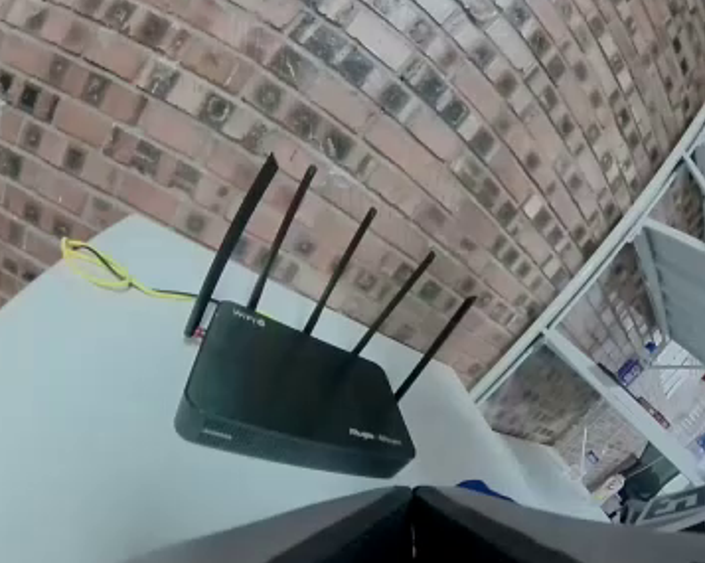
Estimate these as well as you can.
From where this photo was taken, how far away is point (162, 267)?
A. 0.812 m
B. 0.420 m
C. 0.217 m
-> B
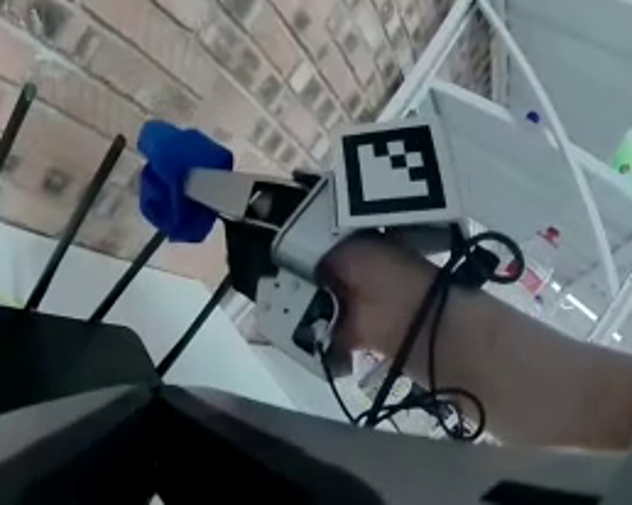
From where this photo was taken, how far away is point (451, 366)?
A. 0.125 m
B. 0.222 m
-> B
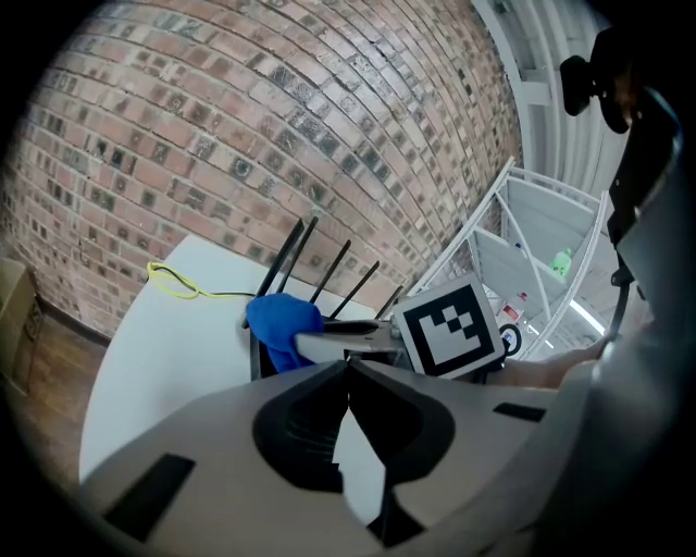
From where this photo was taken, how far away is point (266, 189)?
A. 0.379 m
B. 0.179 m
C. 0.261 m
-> A
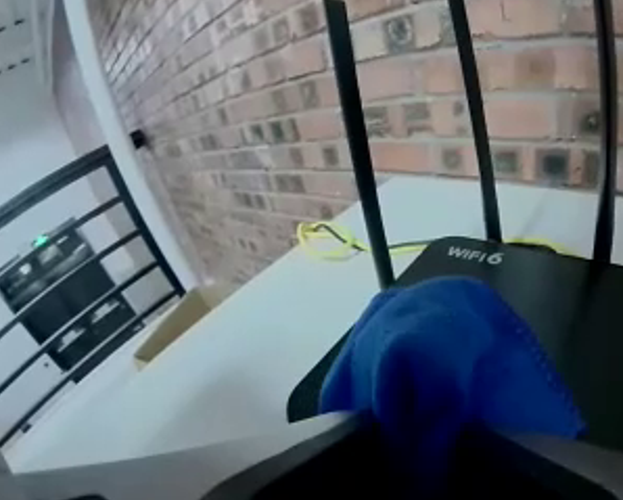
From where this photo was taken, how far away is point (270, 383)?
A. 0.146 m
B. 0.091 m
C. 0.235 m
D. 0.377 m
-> C
